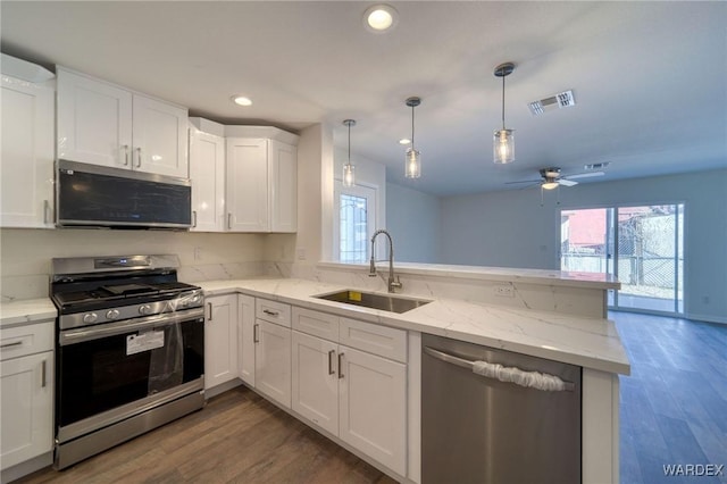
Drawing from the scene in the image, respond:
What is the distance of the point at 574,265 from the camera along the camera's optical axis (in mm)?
6121

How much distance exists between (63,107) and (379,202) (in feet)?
11.5

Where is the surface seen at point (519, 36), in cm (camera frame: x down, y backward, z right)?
(-114, -158, 87)

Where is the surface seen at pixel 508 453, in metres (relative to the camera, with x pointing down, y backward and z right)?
(0.90, -1.21, 0.62)

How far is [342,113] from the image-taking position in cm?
260

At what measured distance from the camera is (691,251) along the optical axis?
16.4ft

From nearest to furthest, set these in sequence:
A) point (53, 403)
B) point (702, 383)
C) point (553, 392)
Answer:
point (553, 392) < point (53, 403) < point (702, 383)

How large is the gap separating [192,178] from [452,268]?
7.68 ft

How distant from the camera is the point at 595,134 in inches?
123

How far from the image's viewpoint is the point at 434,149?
3.65 m

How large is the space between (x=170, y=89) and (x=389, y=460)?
2904 mm

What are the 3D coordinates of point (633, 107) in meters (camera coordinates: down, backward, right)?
(-1.16, -2.46, 2.33)

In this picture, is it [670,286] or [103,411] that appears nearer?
[103,411]

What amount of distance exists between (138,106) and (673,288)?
8.17 m

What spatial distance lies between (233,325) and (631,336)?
17.4 ft

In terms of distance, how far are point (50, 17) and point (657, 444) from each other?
4.38 metres

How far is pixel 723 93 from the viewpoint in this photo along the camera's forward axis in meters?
2.21

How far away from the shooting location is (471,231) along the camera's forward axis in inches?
287

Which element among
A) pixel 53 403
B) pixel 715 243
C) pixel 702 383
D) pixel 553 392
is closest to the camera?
pixel 553 392

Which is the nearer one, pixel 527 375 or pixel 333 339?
pixel 527 375

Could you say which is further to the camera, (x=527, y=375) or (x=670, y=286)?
(x=670, y=286)

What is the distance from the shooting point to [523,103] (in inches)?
94.7

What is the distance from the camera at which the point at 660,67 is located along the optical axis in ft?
6.18
